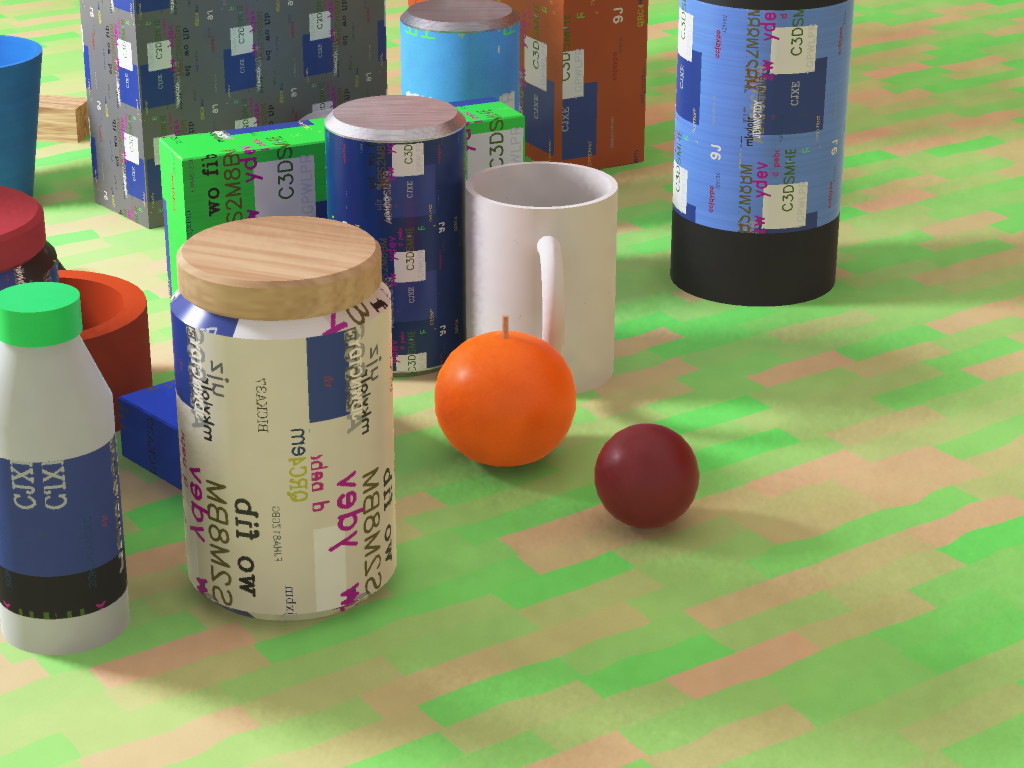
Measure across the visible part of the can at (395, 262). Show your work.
Real size ≈ 13.3 cm
Opposite edges: (395, 95), (395, 376)
Apparent size = 376 − 95 = 281 px
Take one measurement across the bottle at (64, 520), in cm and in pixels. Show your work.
Real size ≈ 13.6 cm
Opposite edges: (64, 654), (65, 284)
Apparent size = √((65 − 64)² + (654 − 284)²) = 370 px
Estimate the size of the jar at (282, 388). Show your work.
Real size ≈ 15.2 cm
Opposite edges: (277, 216), (291, 620)
Apparent size = √((291 − 277)² + (620 − 216)²) = 404 px
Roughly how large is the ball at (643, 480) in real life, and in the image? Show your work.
Real size ≈ 4.2 cm
Opposite edges: (623, 522), (670, 429)
Apparent size = √((670 − 623)² + (522 − 429)²) = 104 px
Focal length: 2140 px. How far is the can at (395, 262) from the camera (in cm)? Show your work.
Depth = focal length × real size ÷ apparent size = 2140 × 13.3 ÷ 281 = 101.3 cm
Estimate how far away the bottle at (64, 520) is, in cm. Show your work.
Depth = focal length × real size ÷ apparent size = 2140 × 13.6 ÷ 370 = 78.7 cm
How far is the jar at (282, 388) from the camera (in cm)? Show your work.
Depth = focal length × real size ÷ apparent size = 2140 × 15.2 ÷ 404 = 80.5 cm
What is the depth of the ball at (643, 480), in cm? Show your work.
Depth = focal length × real size ÷ apparent size = 2140 × 4.2 ÷ 104 = 86.4 cm
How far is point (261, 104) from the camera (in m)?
1.234
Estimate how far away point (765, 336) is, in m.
1.067
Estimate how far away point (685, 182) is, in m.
1.103
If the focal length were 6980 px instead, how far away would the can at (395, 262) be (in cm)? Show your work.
Depth = focal length × real size ÷ apparent size = 6980 × 13.3 ÷ 281 = 330.4 cm
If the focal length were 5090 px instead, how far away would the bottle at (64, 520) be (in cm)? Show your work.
Depth = focal length × real size ÷ apparent size = 5090 × 13.6 ÷ 370 = 187.1 cm
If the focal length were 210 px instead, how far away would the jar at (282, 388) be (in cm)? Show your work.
Depth = focal length × real size ÷ apparent size = 210 × 15.2 ÷ 404 = 7.9 cm
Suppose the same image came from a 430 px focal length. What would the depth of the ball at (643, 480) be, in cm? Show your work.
Depth = focal length × real size ÷ apparent size = 430 × 4.2 ÷ 104 = 17.4 cm
